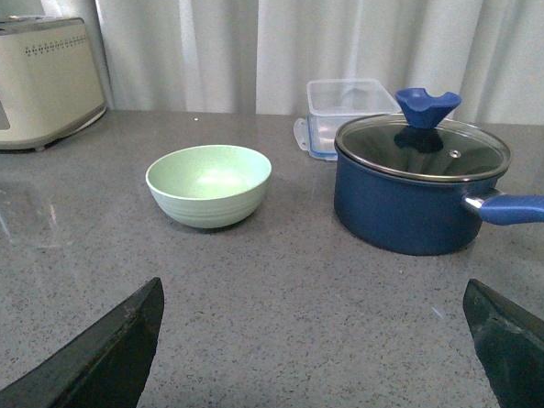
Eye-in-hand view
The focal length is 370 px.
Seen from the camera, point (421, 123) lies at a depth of 33.9 cm.
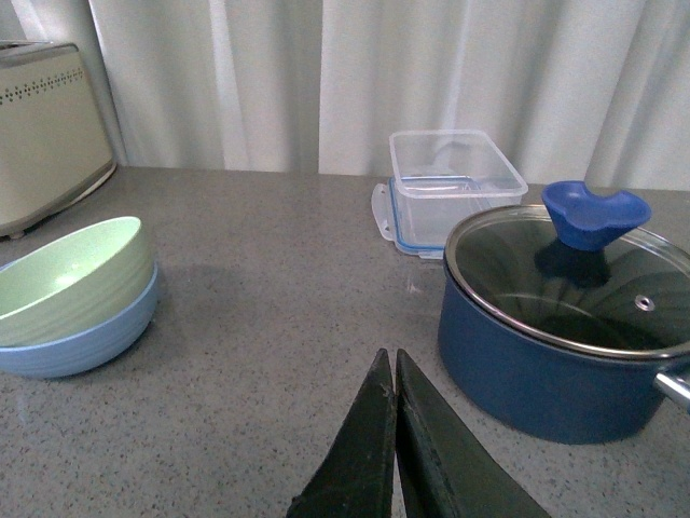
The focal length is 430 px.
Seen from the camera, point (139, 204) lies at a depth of 57.2 cm.
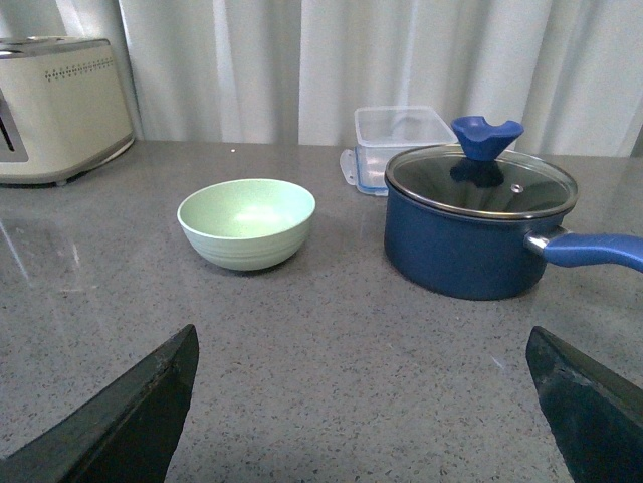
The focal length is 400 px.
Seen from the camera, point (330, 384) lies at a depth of 26.9 cm.
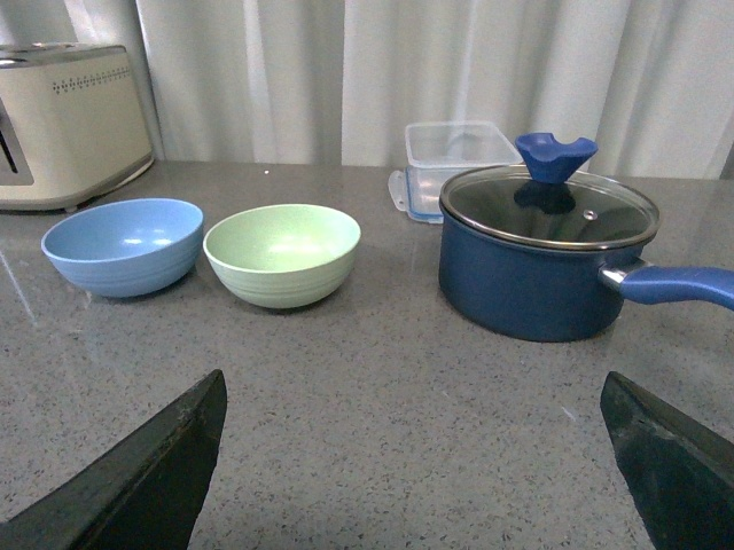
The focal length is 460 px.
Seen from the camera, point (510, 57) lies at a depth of 63.3 cm.
